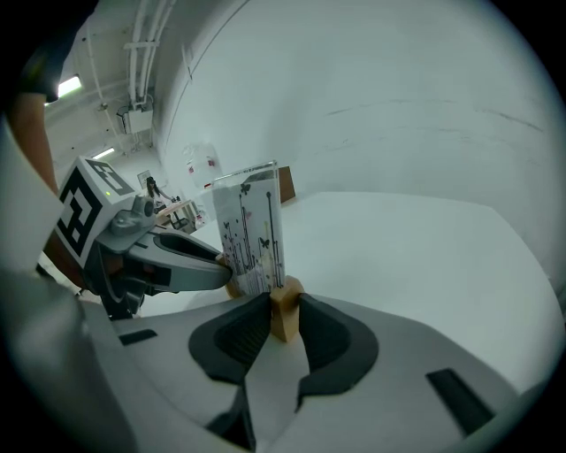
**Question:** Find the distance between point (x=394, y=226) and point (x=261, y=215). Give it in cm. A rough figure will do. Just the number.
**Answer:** 26

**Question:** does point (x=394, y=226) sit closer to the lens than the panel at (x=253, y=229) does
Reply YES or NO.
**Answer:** NO.

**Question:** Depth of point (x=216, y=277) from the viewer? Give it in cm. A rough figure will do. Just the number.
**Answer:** 12

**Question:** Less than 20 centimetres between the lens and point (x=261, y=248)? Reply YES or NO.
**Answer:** YES.

